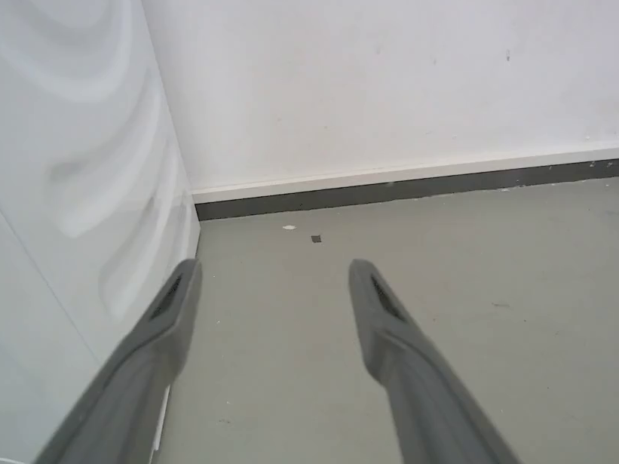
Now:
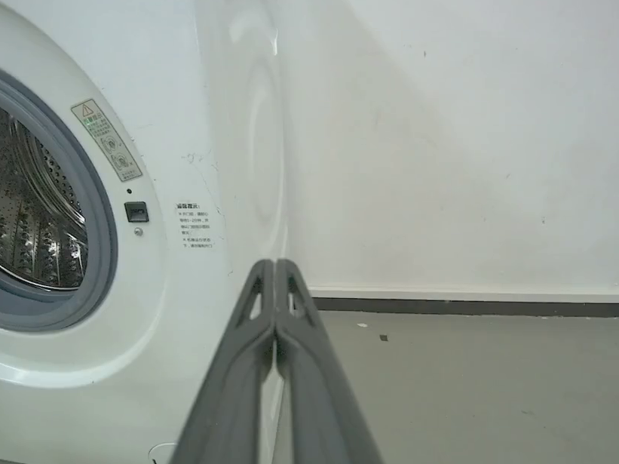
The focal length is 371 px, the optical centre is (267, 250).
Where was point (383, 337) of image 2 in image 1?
[315, 238]
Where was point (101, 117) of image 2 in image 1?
out of view
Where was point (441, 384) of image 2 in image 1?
[393, 286]
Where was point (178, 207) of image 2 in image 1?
out of view
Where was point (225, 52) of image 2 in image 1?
out of view
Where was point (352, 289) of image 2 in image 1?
[272, 183]
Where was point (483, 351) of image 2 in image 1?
[440, 239]
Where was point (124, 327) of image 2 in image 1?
out of view
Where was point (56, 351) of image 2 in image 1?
out of view
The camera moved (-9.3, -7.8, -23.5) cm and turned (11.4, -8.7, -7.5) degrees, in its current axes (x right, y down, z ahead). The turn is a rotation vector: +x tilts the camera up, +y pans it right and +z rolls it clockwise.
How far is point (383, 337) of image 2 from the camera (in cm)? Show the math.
In image 1: (315, 238)
Lens distortion: small
Corrected for the turn = (315, 238) rotated by (-11.4, 8.7, 7.5) degrees = (371, 324)
Parallax in y = 324 − 337 = -13 px
Pixels from centre = 324 − 250 = 74 px
Depth = (focal length × move down − pixels from centre × move ahead) / parallax = (371 × (-7.8) − 74 × (-23.5)) / (-13) = (-2893.8 − (-1739)) / (-13) = -1154.8 / (-13) = 88.8 cm
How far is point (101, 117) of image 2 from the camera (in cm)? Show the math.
In image 1: out of view, so can't triangulate
Estimated depth ≈ 34.6 cm
